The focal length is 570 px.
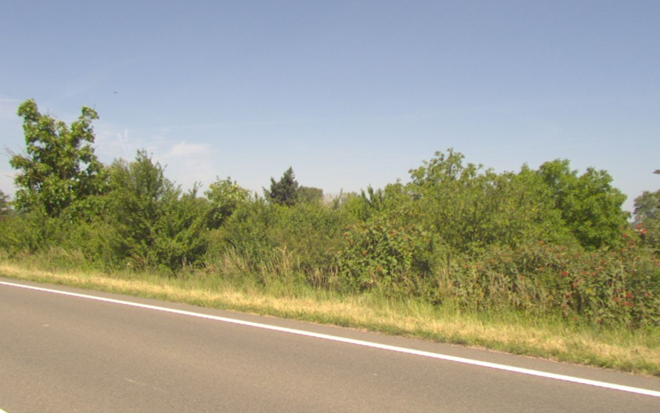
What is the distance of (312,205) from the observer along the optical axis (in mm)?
14541

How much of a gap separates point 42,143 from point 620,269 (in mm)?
19940

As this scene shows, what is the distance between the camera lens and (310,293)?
10834mm

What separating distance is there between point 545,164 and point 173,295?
1649 inches

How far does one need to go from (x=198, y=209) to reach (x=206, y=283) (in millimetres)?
3286

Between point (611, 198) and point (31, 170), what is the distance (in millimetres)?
38548

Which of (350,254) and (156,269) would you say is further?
(156,269)

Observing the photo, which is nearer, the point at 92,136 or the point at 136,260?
the point at 136,260

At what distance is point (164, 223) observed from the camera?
14850mm

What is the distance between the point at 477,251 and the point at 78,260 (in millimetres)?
11218

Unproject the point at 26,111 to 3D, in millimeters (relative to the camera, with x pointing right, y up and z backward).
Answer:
(-11537, 3502, -21378)

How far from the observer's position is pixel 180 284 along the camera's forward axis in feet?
42.3

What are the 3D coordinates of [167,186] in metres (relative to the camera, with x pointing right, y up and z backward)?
(-4.44, 0.52, -15.47)

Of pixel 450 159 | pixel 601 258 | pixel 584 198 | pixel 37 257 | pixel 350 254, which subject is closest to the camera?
pixel 601 258

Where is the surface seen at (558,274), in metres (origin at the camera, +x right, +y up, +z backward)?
(3.73, -1.08, -9.48)

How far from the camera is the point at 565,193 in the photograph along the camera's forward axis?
4584cm

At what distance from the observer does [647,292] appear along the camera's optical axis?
852 centimetres

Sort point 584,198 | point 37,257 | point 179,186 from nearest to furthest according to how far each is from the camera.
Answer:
point 179,186
point 37,257
point 584,198

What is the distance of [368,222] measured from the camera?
1136 centimetres

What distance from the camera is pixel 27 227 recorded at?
2129cm

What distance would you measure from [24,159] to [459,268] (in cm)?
1879

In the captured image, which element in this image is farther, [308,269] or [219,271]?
[219,271]

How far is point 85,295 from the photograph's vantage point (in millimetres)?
10845
